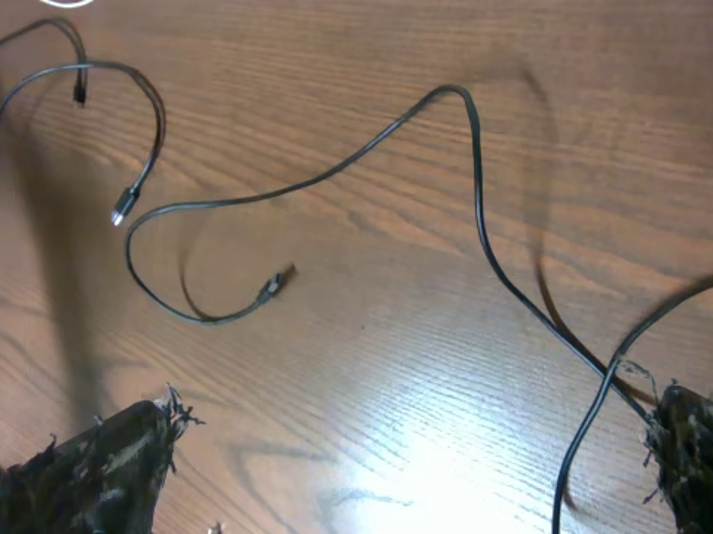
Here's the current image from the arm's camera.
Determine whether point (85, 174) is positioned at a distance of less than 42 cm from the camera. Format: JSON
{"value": false}
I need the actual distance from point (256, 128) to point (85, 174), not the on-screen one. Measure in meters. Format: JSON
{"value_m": 0.240}
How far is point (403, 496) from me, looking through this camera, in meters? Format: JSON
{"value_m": 0.353}
